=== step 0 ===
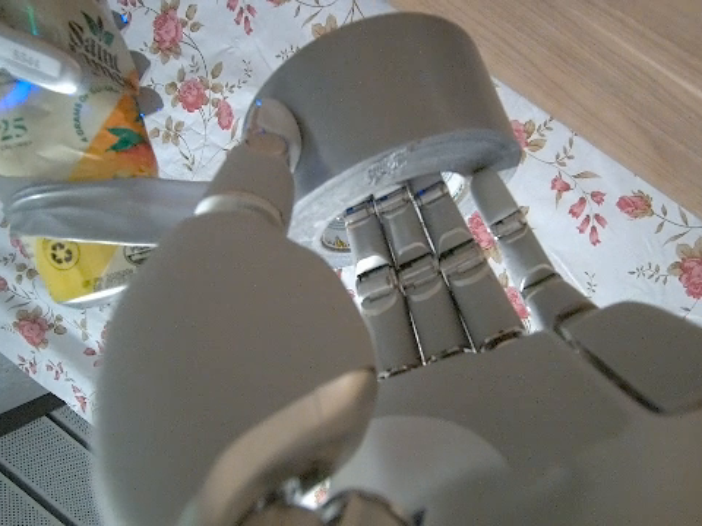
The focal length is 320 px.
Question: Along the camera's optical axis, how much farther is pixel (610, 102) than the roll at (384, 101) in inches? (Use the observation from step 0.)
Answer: Pixel (610, 102) is 8.5 in farther back.

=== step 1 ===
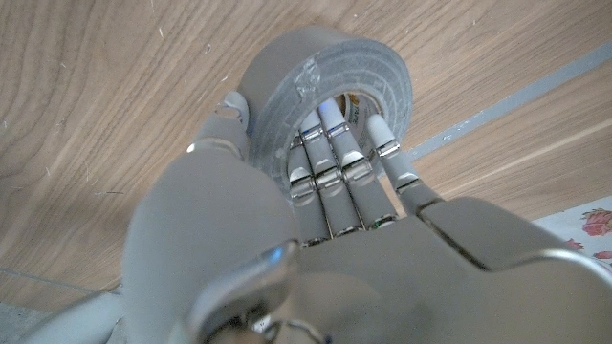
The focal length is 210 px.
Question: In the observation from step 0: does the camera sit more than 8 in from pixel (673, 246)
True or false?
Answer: true

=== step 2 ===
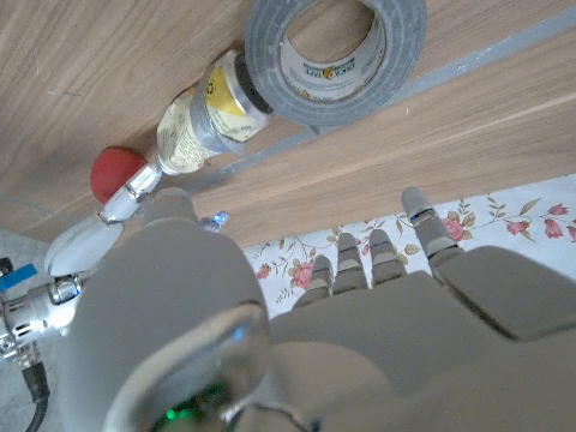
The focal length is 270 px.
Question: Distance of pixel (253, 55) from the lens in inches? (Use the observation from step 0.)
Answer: 19.5 in from the camera.

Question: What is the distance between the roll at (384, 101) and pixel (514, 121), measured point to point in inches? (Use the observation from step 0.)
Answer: I'd say 16.3 in.

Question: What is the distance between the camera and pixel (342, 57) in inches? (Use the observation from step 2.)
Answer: Maybe 10.2 in.

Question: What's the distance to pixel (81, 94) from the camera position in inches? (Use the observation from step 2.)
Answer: It's roughly 12.3 in from the lens.

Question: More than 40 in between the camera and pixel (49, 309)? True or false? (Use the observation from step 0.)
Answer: false

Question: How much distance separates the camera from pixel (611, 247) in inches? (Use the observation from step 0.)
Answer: 16.1 in from the camera.

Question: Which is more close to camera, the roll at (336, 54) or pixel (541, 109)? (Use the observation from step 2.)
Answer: The roll at (336, 54) is closer.

